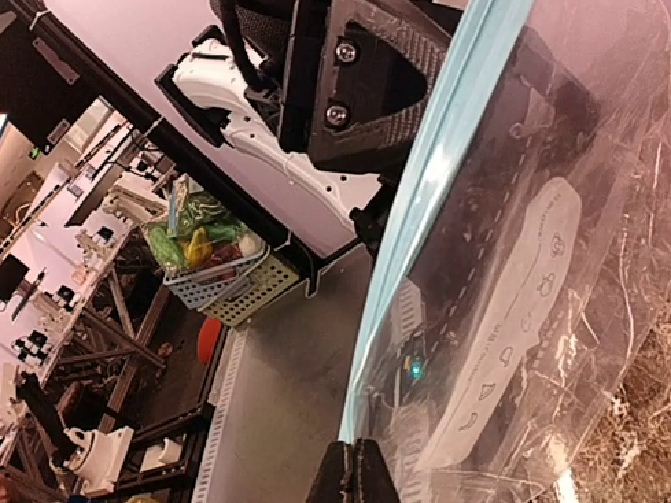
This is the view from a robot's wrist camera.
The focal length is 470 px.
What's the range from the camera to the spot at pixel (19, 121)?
27.4 inches.
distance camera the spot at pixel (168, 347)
137.7 inches.
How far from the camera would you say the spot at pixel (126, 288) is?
144.3 inches.
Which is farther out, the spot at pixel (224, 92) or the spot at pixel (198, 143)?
The spot at pixel (198, 143).
